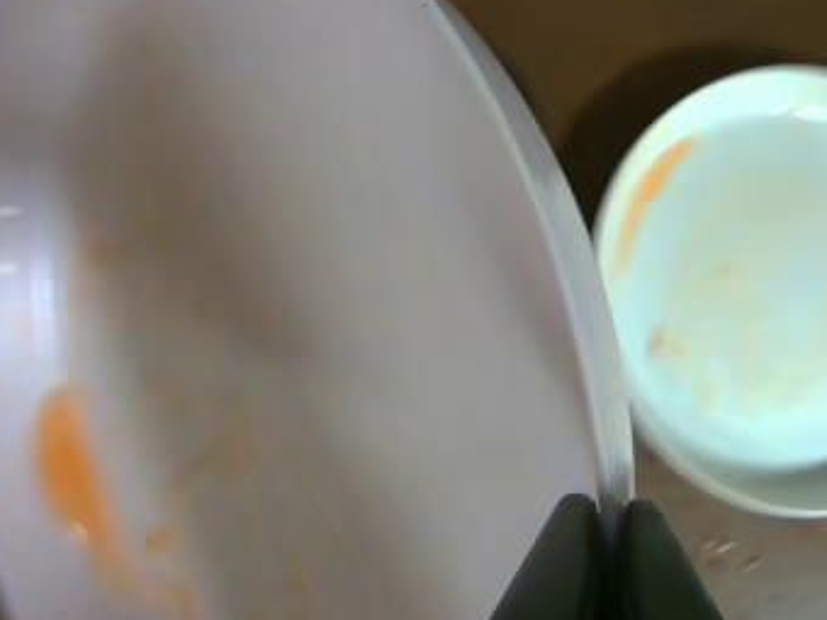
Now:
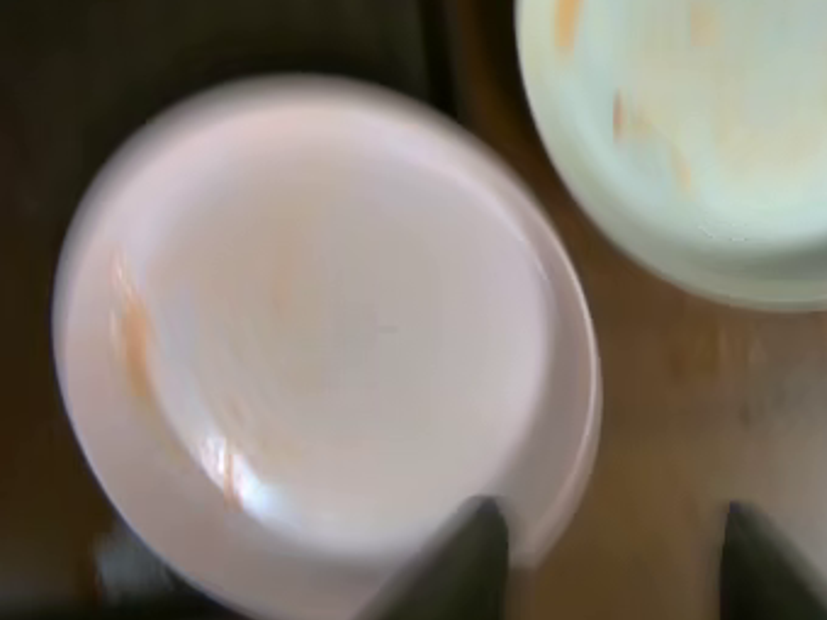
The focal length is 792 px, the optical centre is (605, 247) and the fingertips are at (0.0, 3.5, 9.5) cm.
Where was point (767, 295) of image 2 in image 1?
[768, 502]
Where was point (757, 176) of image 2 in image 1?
[764, 400]
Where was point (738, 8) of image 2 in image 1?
[757, 264]
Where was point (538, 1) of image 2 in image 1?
[608, 234]
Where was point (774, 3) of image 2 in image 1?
[785, 264]
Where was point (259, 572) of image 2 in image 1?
out of view
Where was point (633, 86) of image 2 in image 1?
[672, 318]
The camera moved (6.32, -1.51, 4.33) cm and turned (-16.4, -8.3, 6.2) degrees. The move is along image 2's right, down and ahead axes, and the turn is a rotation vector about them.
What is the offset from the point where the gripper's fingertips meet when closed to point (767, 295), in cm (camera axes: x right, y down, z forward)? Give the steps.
In image 1: (768, 502)
Lens distortion: small
With the camera's turn undone = (768, 502) rotated by (16.4, 8.3, -6.2) degrees = (897, 248)
Disparity in x = 897 − 767 = 130 px
Pixels from centre = 897 − 605 = 292 px
Depth = (focal length × move right − pixels from centre × move ahead) ÷ disparity = (792 × 6.32 − 292 × 4.33) ÷ 130 = (5005.44 − 1264.36) ÷ 130 = 3741.08 ÷ 130 = 28.8 cm
Right of the camera = (x − centre x) × depth ÷ focal length = (767 − 605) × 28.8 ÷ 792 = 5.9 cm
Down from the camera = (y − centre y) × depth ÷ focal length = (295 − 247) × 28.8 ÷ 792 = 1.7 cm
From the fingertips = (right, down, depth) − fingertips = (5.9, 1.7, 28.8) − (0.0, 3.5, 9.5) = (5.9, -1.8, 19.3) cm
Would the fingertips close on that exact spot? no
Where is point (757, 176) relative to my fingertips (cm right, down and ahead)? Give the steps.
In image 1: (764, 400)
Lens distortion: small
With the camera's turn undone = (764, 400) rotated by (16.4, 8.3, -6.2) degrees = (890, 148)
Disparity in x = 890 − 757 = 133 px
Pixels from centre = 890 − 605 = 285 px
Depth = (focal length × move right − pixels from centre × move ahead) ÷ disparity = (792 × 6.32 − 285 × 4.33) ÷ 133 = (5005.44 − 1234.05) ÷ 133 = 3771.39 ÷ 133 = 28.4 cm
Right of the camera = (x − centre x) × depth ÷ focal length = (757 − 605) × 28.4 ÷ 792 = 5.5 cm
Down from the camera = (y − centre y) × depth ÷ focal length = (176 − 247) × 28.4 ÷ 792 = -2.5 cm
From the fingertips = (right, down, depth) − fingertips = (5.5, -2.5, 28.4) − (0.0, 3.5, 9.5) = (5.5, -6.0, 18.9) cm
Would the fingertips close on that exact spot? no
